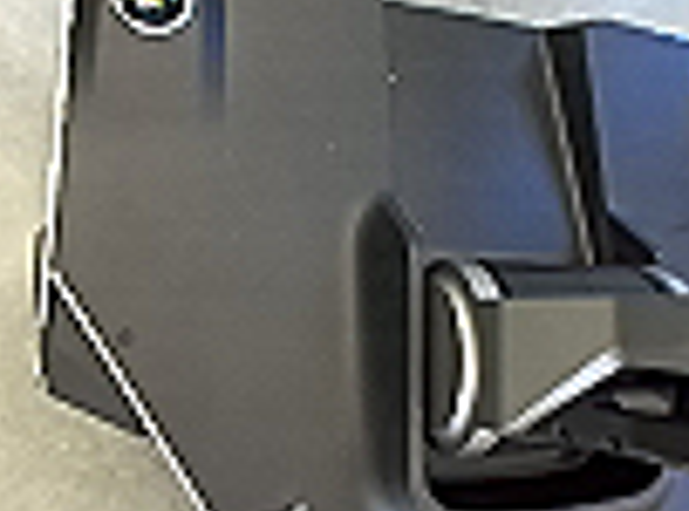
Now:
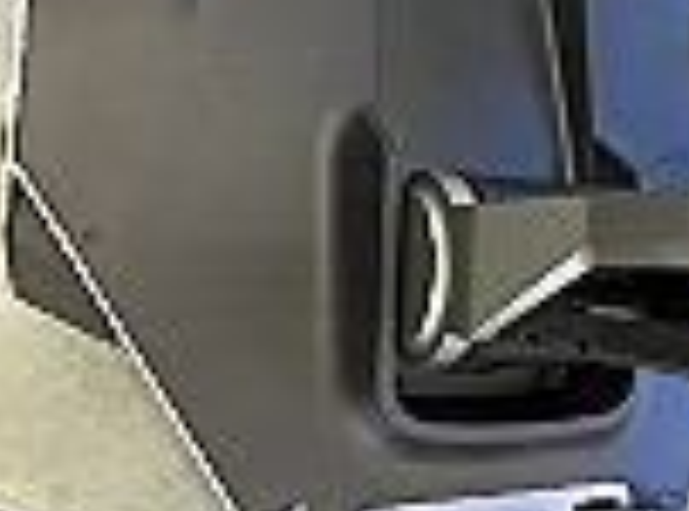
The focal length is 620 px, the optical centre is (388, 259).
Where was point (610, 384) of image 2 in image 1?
[640, 461]
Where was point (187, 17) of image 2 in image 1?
[214, 120]
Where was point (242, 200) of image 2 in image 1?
[270, 295]
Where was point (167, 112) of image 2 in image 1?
[196, 212]
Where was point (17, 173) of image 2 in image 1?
[51, 276]
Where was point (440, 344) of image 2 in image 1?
[469, 436]
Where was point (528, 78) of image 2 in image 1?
[540, 155]
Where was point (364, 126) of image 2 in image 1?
[385, 215]
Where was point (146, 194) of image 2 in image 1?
[177, 293]
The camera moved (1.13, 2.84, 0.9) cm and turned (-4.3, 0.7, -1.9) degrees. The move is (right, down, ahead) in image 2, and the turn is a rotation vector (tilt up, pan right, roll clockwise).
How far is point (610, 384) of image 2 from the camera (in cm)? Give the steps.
Match in image 1: (640, 461)
Lens distortion: small
With the camera's turn undone = (640, 461) rotated by (4.3, -0.7, 1.9) degrees = (620, 418)
Disparity in y = 418 - 384 = 34 px
Pixels from centre = 418 - 259 = 159 px
Depth = (focal length × move down - pixels from centre × move ahead) / disparity = (620 × 2.84 - 159 × 0.9) / 34 = (1760.8 - 143.1) / 34 = 1617.7 / 34 = 47.6 cm
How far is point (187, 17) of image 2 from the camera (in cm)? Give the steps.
Match in image 1: (214, 120)
Lens distortion: small
With the camera's turn undone = (214, 120) rotated by (4.3, -0.7, 1.9) degrees = (208, 64)
Disparity in y = 64 - 17 = 47 px
Pixels from centre = 64 - 259 = -195 px
Depth = (focal length × move down - pixels from centre × move ahead) / disparity = (620 × 2.84 - (-195) × 0.9) / 47 = (1760.8 - (-175.5)) / 47 = 1936.3 / 47 = 41.2 cm
